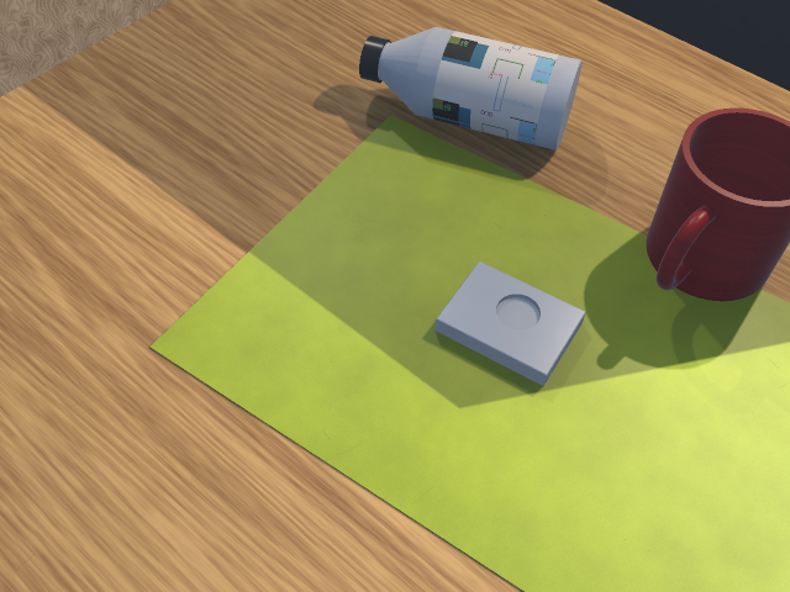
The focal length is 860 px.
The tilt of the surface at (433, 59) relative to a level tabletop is 34 degrees.
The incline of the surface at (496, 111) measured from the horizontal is 79 degrees.
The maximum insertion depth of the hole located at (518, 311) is 3 millimetres.
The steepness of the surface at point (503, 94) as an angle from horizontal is 55 degrees.
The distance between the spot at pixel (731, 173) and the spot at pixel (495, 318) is 178 millimetres.
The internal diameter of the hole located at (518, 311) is 26 millimetres.
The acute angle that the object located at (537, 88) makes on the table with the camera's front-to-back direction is 71 degrees.
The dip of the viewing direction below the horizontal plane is 53 degrees.
